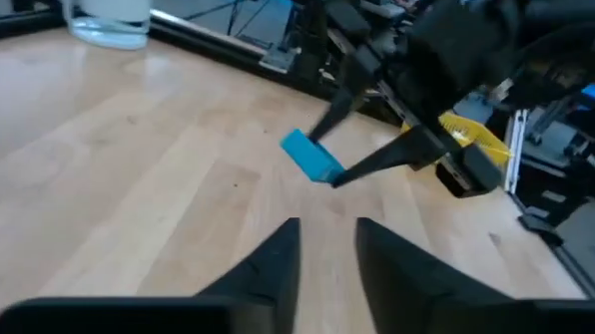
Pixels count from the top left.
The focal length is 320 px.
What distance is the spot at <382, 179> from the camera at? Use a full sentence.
Looking through the camera, the spot at <382, 179> is about 41 cm away.
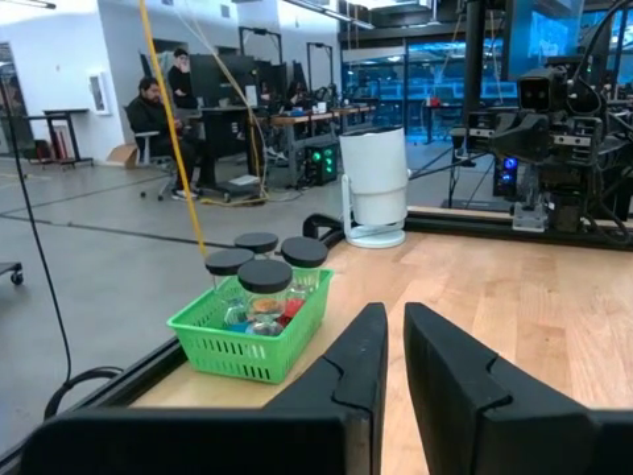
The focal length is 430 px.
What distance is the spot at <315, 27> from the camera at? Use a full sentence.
Looking through the camera, the spot at <315, 27> is about 519 cm away.
